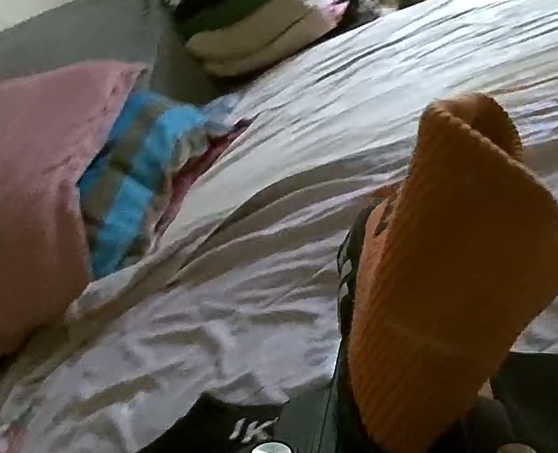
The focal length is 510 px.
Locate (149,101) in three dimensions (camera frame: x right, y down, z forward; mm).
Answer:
(-268, -248, 994)

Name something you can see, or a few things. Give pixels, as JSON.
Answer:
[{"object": "ribbed orange cuff", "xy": [454, 284]}]

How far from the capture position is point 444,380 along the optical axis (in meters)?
0.07

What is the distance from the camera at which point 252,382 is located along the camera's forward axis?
42.9cm

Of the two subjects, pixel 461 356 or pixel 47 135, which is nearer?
pixel 461 356

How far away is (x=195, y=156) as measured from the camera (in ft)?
3.45

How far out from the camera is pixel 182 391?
1.564ft

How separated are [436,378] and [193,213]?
0.84 metres

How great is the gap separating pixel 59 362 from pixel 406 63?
0.83 m

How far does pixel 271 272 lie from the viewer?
21.74 inches

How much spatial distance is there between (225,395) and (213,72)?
1.57 metres

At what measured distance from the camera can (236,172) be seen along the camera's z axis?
0.96m

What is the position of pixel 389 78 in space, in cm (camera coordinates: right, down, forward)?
(20.8, -28.9, 95.2)

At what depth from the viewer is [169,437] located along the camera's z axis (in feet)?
1.33

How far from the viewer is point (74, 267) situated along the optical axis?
2.343ft

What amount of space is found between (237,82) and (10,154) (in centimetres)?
112.6

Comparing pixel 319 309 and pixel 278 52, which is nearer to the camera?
pixel 319 309

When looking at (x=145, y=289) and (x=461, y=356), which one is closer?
(x=461, y=356)
